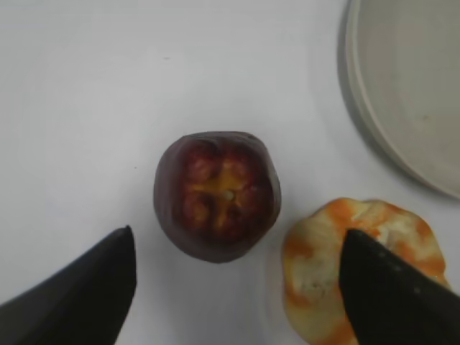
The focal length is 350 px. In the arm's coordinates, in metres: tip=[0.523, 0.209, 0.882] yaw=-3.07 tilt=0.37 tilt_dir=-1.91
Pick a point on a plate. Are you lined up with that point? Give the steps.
Plate: pixel (403, 42)
Where the gripper would land: (221, 233)
Gap right in the picture ~ 0.150 m
Gap up in the picture ~ 0.122 m
Picture right, in the arm's axes = (cos(yaw), sin(yaw)) = (cos(-3.07), sin(-3.07)) = (-0.997, -0.072)
Picture up, in the arm's axes = (-sin(yaw), cos(yaw)) = (0.072, -0.997)
Move = gap right * picture right + gap up * picture up = 0.150 * (-0.997, -0.072) + 0.122 * (0.072, -0.997) = (-0.141, -0.132) m
Target = tip + move = (0.523, 0.209) + (-0.141, -0.132) = (0.382, 0.077) m
Length of the move = sqrt((-0.141)**2 + (-0.132)**2) = 0.193 m
Lined up (within 0.02 m)? 0.193 >= 0.02, so no
